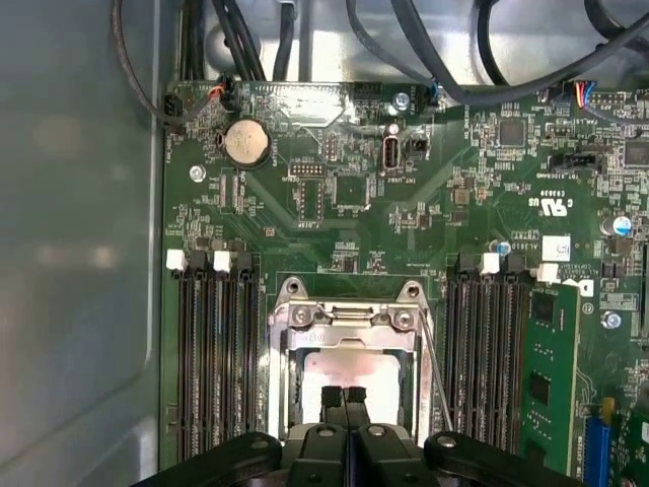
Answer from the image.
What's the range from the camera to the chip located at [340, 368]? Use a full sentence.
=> The z-distance from the camera to the chip located at [340, 368] is 0.181 m.
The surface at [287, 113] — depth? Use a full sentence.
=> In this image, the depth of the surface at [287, 113] is roughly 0.188 m.
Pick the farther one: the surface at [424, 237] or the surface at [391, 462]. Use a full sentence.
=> Looking at the surface at [424, 237] and the surface at [391, 462], the one further back is the surface at [424, 237].
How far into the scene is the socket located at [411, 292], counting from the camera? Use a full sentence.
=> Seen from the camera, the socket located at [411, 292] lies at a depth of 0.188 m.
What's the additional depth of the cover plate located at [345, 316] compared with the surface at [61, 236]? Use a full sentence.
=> The additional distance from the camera to the cover plate located at [345, 316], beyond the surface at [61, 236], is 0.060 m.
